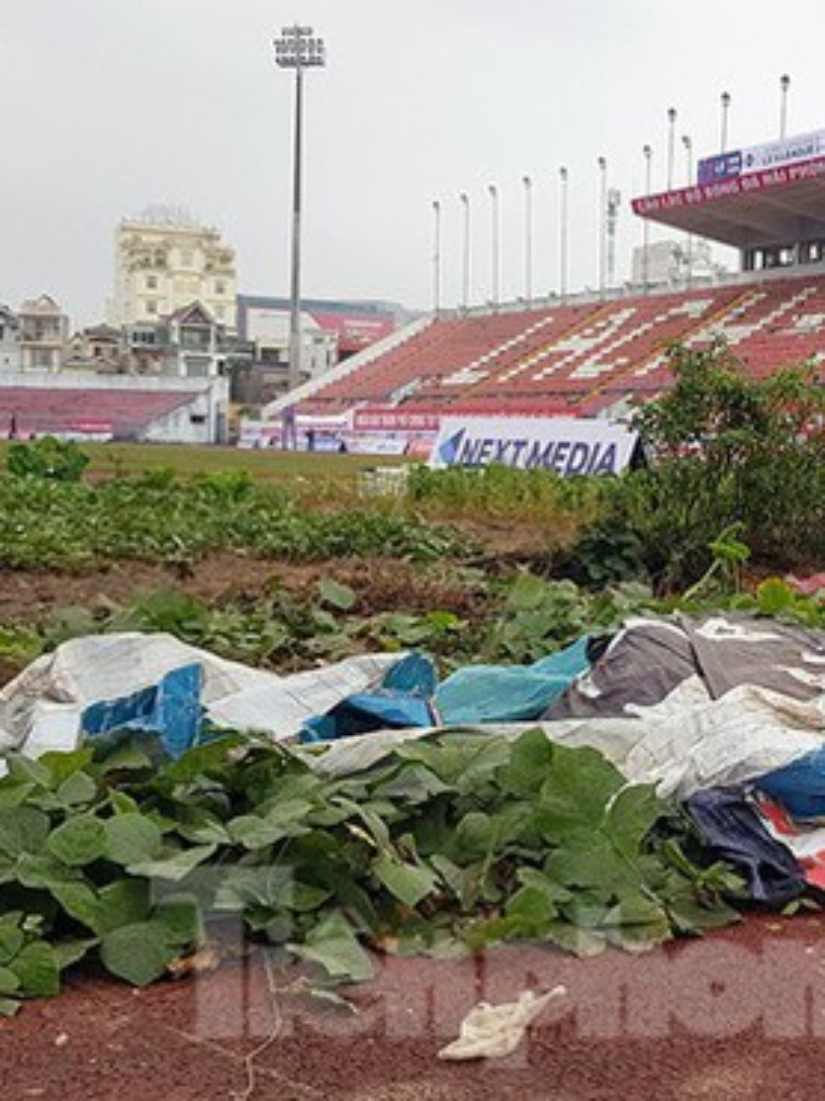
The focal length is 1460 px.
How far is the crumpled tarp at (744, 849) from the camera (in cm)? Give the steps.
Edges: (698, 792), (787, 906)
Real size: about 35.1 cm
Apparent size = sqrt((787 - 698)^2 + (906 - 792)^2) = 145 px
Depth = focal length * real size / apparent size = 1460 * 35.1 / 145 = 353.4 cm
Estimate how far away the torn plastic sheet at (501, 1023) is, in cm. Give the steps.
Edges: (436, 1056), (565, 987)
Real size: about 27.0 cm
Apparent size = sqrt((565 - 436)^2 + (1056 - 987)^2) = 146 px
Depth = focal length * real size / apparent size = 1460 * 27.0 / 146 = 270.0 cm
